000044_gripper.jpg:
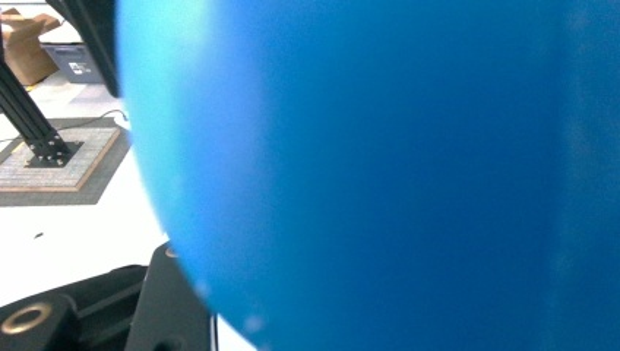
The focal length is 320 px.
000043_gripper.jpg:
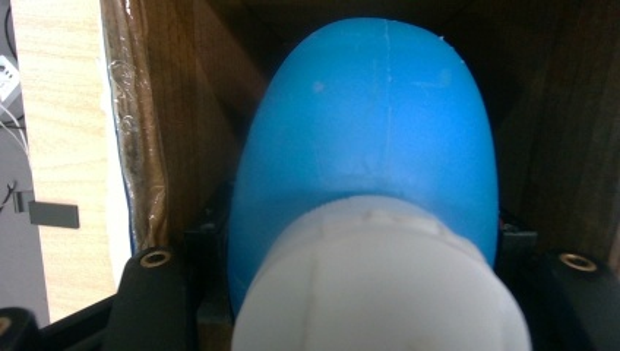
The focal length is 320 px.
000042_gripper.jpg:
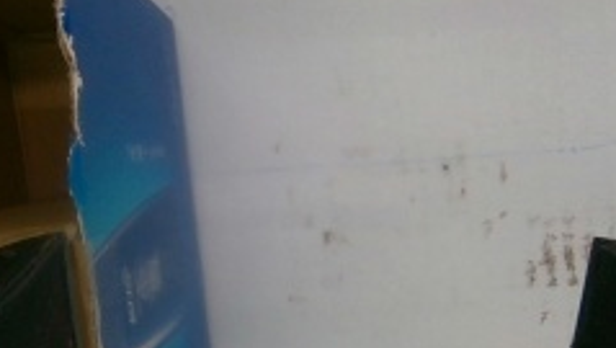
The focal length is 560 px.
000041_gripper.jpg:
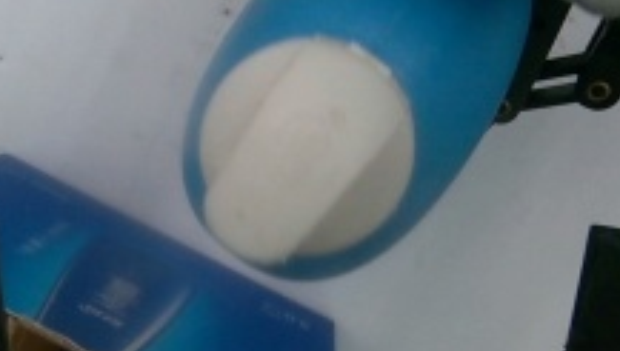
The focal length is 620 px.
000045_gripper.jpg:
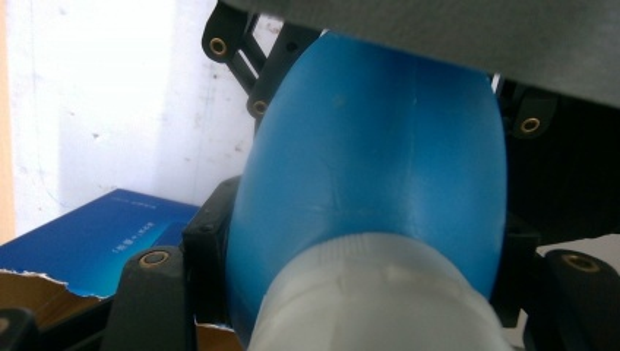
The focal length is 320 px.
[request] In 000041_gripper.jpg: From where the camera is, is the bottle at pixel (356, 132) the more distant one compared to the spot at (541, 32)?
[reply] No.
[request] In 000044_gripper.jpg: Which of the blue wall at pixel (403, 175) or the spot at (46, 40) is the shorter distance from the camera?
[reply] The blue wall at pixel (403, 175).
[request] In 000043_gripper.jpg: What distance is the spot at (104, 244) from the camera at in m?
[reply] Around 0.28m.
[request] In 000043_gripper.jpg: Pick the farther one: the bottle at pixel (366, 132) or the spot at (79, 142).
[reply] The spot at (79, 142).
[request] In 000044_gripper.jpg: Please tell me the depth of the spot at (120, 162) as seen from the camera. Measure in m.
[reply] Around 1.45m.
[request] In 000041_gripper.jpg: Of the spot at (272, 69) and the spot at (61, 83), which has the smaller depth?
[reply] The spot at (272, 69).
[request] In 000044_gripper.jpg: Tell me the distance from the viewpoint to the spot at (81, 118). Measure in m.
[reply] Around 1.69m.
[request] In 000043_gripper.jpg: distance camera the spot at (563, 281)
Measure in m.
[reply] Around 0.07m.
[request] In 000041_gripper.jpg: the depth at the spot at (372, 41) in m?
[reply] Around 0.10m.
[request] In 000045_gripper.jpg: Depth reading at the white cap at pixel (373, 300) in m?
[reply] Around 0.05m.
